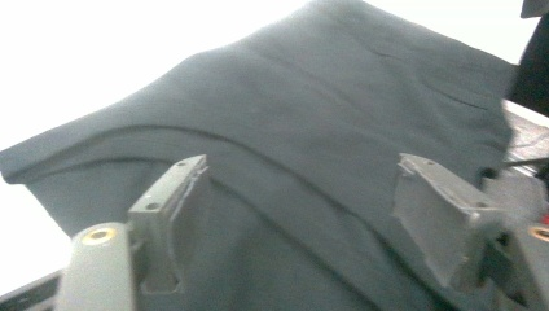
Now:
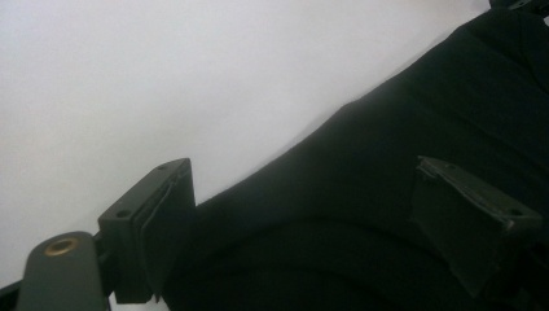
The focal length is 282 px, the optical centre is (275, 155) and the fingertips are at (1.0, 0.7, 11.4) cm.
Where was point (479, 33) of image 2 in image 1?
[322, 9]
